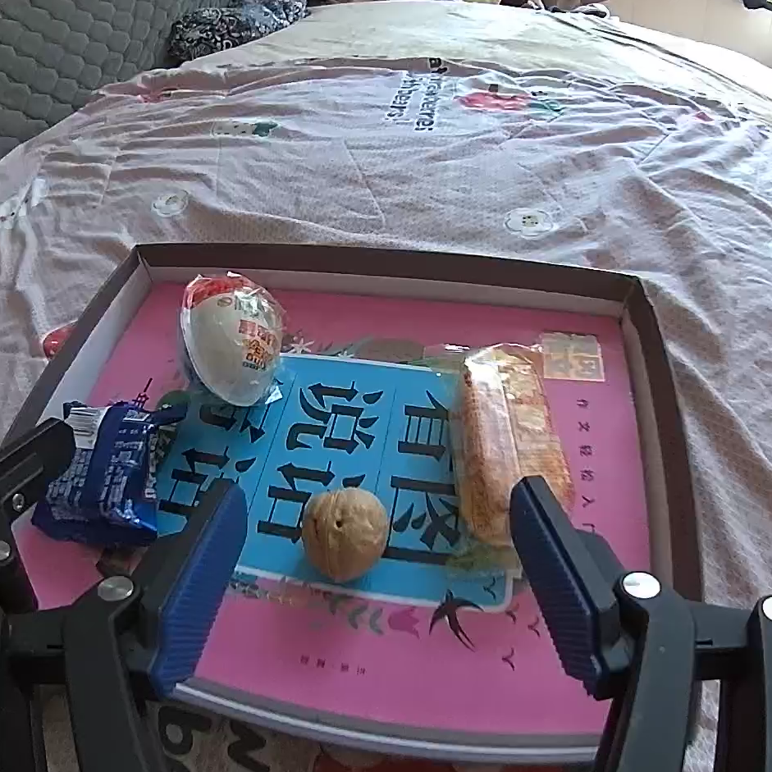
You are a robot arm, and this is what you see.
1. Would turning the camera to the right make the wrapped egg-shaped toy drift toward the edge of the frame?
yes
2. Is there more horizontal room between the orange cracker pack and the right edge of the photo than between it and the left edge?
no
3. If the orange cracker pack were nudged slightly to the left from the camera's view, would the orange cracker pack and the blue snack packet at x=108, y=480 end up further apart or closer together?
closer together
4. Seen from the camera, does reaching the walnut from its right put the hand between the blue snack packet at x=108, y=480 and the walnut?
no
